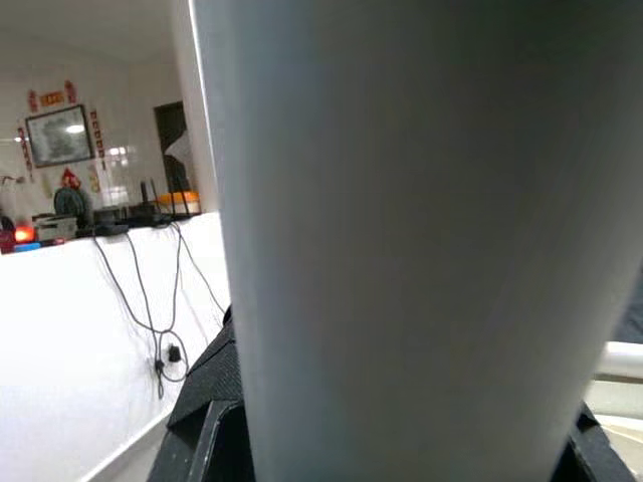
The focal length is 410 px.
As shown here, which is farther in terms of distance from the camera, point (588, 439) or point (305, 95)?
point (588, 439)

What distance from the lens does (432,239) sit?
0.144ft

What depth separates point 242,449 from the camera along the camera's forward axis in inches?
2.59

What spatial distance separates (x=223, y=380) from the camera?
70mm

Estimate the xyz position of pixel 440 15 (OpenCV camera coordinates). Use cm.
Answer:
(1.1, -2.0, 3.7)

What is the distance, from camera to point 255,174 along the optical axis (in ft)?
0.152

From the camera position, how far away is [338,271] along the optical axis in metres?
0.047

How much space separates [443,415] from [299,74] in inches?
1.79

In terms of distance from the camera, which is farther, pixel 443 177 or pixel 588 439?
pixel 588 439

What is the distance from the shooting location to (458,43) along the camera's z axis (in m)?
0.037

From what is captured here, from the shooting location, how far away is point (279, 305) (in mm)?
51

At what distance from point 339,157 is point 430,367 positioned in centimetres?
2.8

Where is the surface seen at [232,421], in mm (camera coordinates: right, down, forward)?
(-14, 30, 65)

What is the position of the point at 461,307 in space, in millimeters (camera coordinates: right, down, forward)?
(16, 8, 47)

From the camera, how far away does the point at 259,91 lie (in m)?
0.043

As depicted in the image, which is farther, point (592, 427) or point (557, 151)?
point (592, 427)

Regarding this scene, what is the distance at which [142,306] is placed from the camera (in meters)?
1.255

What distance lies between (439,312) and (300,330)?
0.057 feet

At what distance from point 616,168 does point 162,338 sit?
1.435 m

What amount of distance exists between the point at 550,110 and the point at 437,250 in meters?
0.017
